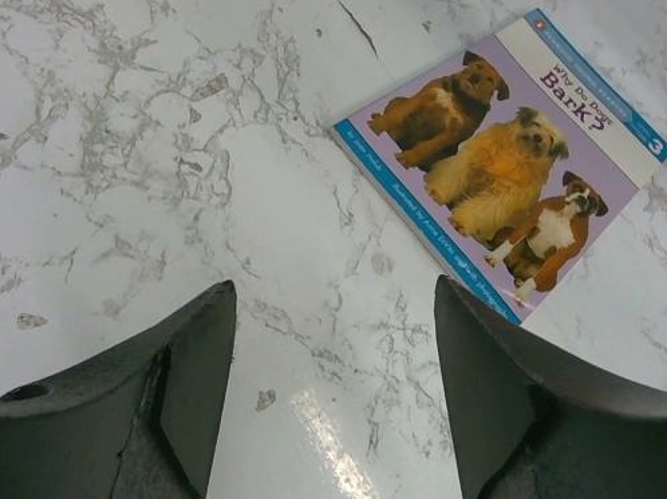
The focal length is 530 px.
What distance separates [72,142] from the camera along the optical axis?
0.826ft

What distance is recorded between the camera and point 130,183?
25.4 cm

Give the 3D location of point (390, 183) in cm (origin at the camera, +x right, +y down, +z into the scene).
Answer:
(3.2, -3.7, 29.6)

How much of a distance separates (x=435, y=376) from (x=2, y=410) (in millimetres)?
232

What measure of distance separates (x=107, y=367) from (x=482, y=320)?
2.84 inches

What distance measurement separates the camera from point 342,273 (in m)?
0.273

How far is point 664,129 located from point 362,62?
0.261m

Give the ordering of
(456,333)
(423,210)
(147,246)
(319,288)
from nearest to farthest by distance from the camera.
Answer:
(456,333) → (147,246) → (319,288) → (423,210)

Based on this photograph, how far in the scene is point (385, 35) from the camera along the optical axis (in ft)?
1.132

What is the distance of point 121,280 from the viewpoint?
0.778 ft

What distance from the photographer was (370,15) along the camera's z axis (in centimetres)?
34.8

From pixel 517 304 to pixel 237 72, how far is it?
0.205 metres

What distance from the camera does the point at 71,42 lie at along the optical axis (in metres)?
0.270

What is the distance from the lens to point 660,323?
0.333m

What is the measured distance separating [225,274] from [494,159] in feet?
0.607

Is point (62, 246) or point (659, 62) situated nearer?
point (62, 246)

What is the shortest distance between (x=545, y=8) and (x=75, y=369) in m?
0.449

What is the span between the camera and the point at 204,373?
11.5cm

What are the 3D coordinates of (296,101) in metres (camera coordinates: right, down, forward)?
(-0.021, -0.087, 0.303)

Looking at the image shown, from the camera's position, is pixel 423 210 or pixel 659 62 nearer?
pixel 423 210

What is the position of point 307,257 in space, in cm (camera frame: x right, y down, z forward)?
(-1.3, 0.4, 27.0)

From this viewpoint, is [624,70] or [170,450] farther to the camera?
[624,70]

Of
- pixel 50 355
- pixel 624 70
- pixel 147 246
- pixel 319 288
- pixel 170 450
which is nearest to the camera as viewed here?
pixel 170 450
